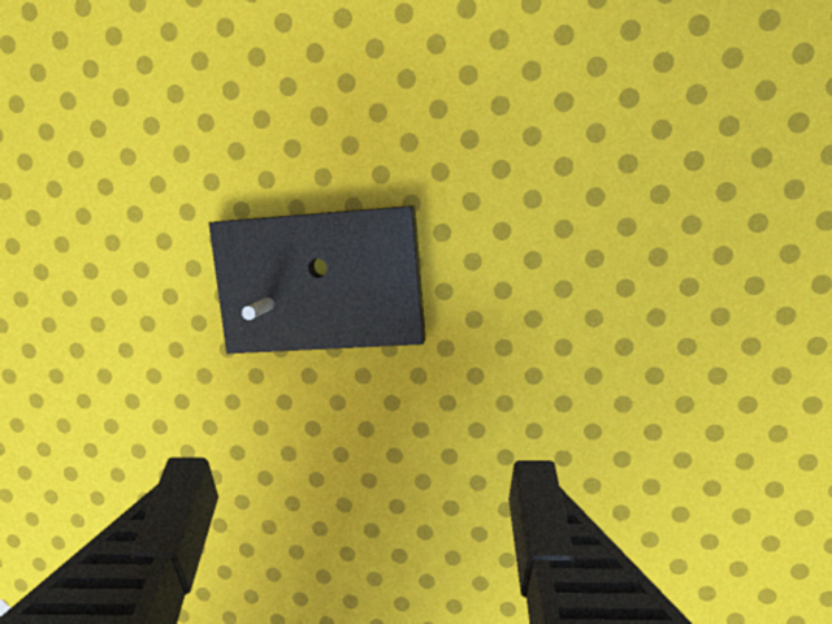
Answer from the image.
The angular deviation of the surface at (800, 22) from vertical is 90 degrees.
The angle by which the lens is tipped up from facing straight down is 13 degrees.
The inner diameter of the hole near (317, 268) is 0.8 cm.
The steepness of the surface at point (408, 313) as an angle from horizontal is 0 degrees.
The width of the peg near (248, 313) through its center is 0.5 cm.
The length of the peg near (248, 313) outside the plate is 2.0 cm.
